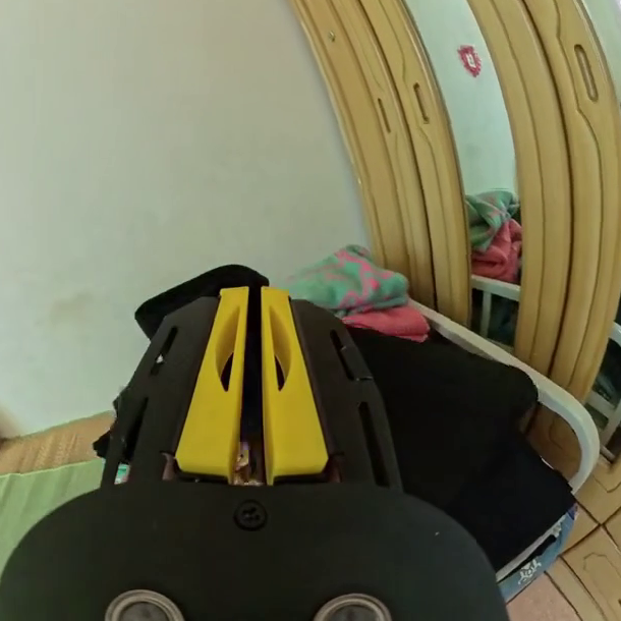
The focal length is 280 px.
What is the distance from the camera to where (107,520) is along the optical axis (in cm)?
3.7

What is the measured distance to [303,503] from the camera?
0.162 feet

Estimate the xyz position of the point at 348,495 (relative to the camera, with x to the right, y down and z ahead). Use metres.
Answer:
(0.009, 0.037, 0.052)

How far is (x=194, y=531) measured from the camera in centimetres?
4.1

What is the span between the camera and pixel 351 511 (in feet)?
0.162

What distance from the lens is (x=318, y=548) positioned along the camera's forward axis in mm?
43

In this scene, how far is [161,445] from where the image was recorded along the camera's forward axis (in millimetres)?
57

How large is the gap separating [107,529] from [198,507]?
0.019m

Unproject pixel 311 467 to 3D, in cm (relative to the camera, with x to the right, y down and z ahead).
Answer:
(0.1, 3.7, 6.2)

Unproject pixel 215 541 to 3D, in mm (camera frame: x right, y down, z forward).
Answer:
(-15, 42, 40)

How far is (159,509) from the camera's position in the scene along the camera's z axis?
4.2cm

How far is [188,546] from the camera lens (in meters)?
0.038

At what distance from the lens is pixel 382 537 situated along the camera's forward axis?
0.150 ft

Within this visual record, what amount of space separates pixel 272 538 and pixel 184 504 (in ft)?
0.059
